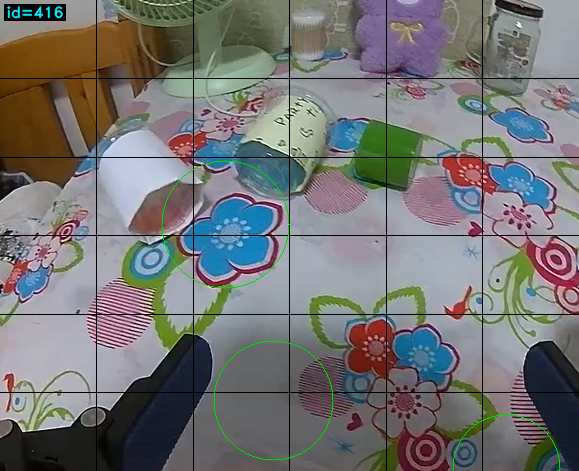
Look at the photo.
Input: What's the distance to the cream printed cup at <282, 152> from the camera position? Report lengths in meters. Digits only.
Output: 0.273
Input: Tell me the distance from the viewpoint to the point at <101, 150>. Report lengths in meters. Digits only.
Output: 0.411
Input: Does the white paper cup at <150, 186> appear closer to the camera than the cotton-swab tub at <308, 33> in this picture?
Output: yes
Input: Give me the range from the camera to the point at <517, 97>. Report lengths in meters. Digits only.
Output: 0.448
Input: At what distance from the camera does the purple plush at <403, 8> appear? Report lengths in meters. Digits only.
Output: 0.435
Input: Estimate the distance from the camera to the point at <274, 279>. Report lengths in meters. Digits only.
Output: 0.259
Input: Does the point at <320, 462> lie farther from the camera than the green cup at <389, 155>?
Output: no
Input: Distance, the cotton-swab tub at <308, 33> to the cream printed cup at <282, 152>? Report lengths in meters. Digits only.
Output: 0.356
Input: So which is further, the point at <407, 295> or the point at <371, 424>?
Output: point at <407, 295>
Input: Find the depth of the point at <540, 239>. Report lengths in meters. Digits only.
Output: 0.258
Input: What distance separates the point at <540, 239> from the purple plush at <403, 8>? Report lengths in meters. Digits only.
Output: 0.370
